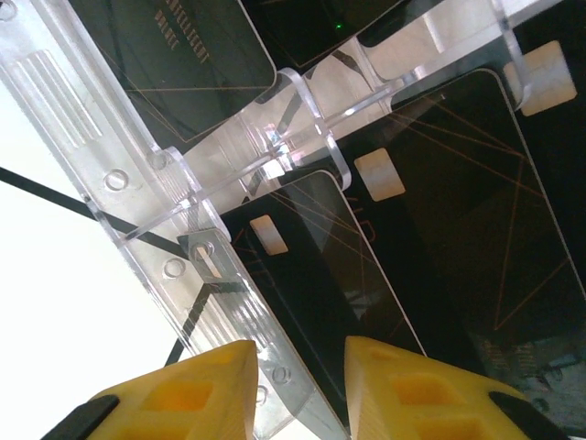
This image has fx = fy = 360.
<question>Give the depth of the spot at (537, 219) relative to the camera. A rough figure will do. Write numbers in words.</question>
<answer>Seven centimetres</answer>
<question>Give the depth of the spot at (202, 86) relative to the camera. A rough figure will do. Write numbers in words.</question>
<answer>Eight centimetres</answer>
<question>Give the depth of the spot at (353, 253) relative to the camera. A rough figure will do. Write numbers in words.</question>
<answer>Eight centimetres</answer>
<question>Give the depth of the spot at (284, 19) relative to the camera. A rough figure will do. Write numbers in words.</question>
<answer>Seven centimetres</answer>
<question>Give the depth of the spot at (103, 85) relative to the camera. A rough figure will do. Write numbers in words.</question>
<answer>Twelve centimetres</answer>
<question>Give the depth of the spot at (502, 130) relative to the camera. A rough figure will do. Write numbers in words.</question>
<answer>Six centimetres</answer>
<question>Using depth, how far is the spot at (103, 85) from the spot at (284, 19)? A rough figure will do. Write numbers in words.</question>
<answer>Eight centimetres</answer>
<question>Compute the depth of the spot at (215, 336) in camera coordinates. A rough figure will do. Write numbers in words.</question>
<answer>Fourteen centimetres</answer>
